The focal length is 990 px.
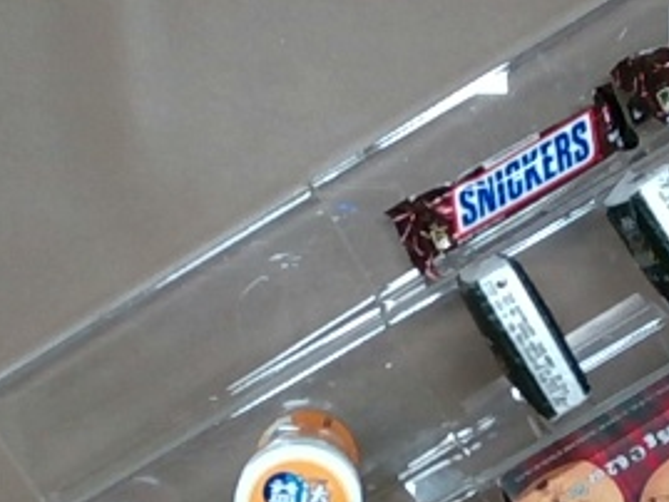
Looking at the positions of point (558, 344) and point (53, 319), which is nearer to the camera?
point (558, 344)

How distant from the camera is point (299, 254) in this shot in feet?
1.90

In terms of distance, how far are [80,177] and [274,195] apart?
0.368 ft

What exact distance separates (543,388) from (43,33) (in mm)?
351

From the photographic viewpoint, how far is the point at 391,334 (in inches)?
22.93

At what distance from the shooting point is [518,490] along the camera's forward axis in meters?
0.43

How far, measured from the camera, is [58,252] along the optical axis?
58.5 cm

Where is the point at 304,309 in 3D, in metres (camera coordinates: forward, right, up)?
(0.582, -0.017, -0.035)

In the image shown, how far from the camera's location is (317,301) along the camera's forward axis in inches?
22.94

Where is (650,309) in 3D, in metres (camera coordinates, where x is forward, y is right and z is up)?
(0.573, 0.186, -0.034)

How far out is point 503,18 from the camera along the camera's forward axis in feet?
1.89

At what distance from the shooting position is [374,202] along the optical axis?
0.57 m

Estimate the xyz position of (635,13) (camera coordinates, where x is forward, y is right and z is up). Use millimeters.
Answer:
(568, 171, 134)

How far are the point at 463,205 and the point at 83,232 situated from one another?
0.24m

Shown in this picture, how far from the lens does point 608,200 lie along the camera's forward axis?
427 mm

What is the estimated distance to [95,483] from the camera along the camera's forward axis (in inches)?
22.52

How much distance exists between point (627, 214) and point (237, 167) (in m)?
0.24

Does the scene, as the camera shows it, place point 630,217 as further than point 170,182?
No

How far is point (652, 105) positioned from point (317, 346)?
0.23m

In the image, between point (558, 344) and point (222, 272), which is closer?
point (558, 344)

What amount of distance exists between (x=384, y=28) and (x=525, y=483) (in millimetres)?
279
